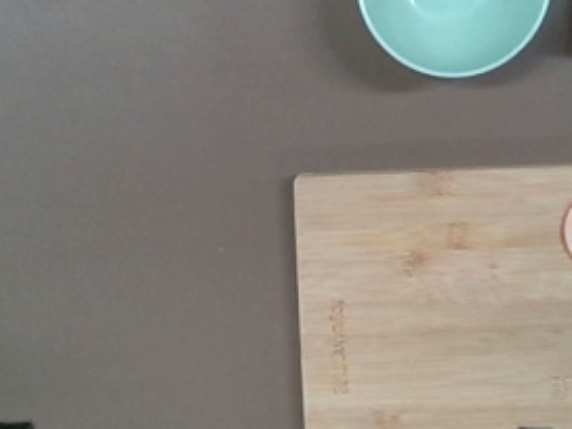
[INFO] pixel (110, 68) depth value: 56 centimeters
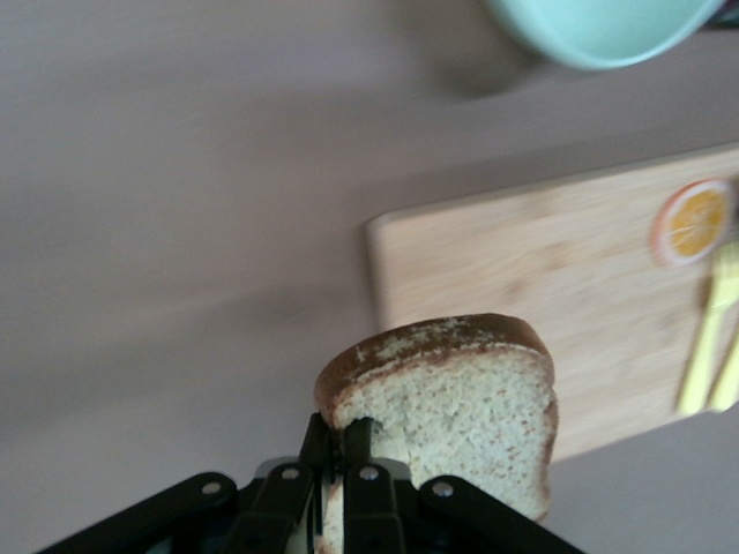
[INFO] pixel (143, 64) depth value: 20 centimeters
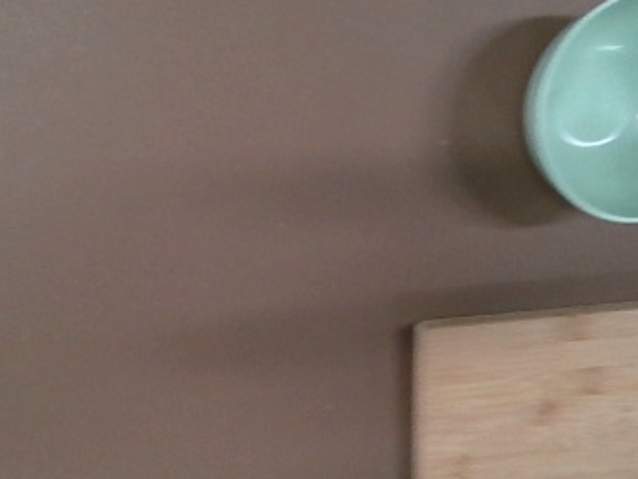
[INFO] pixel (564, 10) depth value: 44 centimeters
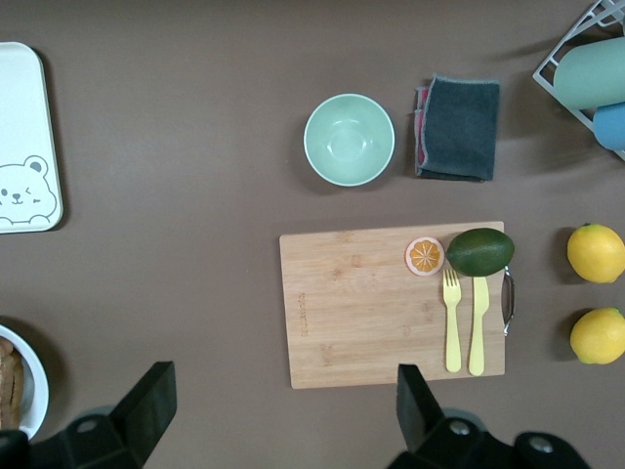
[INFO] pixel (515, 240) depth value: 57 centimeters
